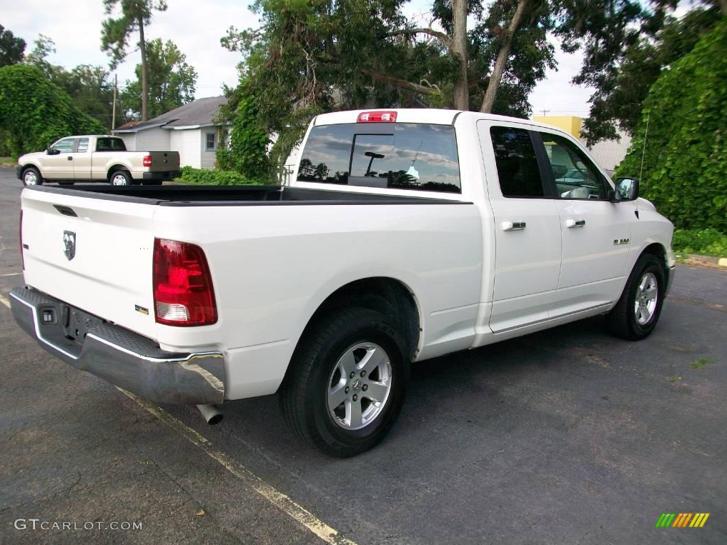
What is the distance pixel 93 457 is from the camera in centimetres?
335

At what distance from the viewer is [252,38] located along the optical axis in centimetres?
1782

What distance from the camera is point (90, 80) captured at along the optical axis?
242 ft

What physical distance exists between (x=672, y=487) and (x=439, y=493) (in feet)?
4.15

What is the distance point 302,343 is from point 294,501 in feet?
2.55

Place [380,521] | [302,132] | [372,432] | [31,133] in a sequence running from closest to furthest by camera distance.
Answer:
[380,521]
[372,432]
[302,132]
[31,133]

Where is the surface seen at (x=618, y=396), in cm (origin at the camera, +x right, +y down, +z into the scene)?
(187, 91, 450)

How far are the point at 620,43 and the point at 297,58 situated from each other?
31.1 ft

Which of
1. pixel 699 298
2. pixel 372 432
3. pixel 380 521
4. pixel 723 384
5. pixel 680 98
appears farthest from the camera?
pixel 680 98

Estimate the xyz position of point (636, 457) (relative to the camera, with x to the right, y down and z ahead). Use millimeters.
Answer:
(1593, 1080, 3585)

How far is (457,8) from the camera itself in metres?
15.9

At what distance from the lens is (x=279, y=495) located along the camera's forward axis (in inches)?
121

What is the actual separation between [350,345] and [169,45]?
69274mm

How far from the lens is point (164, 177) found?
18.9m

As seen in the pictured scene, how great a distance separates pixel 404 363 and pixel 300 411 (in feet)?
2.54

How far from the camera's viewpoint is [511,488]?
126 inches

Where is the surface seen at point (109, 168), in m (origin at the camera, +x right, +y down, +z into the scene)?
(-7.94, -3.23, 19.15)

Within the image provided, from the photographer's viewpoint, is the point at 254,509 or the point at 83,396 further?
the point at 83,396

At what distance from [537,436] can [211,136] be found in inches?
1311

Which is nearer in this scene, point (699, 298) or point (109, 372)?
point (109, 372)

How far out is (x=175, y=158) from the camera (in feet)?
63.4

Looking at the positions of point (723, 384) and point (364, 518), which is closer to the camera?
point (364, 518)

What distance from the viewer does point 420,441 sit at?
3710 mm
